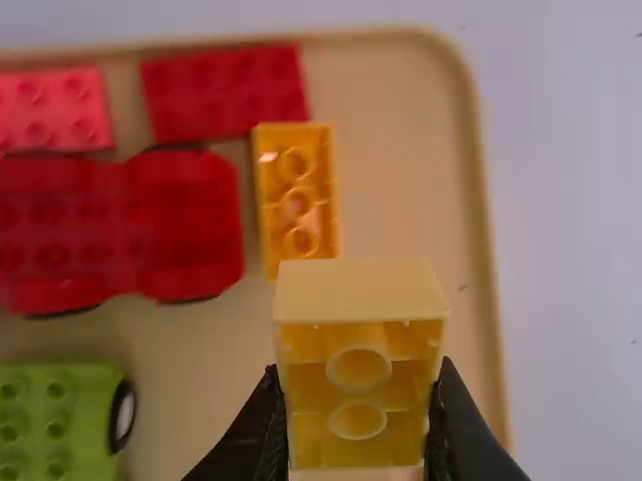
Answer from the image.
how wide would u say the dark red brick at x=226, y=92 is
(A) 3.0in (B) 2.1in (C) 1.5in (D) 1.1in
C
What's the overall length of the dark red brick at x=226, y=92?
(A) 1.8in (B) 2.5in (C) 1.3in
B
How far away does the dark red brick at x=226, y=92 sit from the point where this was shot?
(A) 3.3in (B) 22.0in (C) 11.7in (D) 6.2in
D
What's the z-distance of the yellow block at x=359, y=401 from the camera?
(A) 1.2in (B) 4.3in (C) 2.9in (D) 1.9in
C
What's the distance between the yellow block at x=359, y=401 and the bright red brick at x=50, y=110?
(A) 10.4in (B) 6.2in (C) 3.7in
B
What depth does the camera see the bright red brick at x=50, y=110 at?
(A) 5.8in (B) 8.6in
A
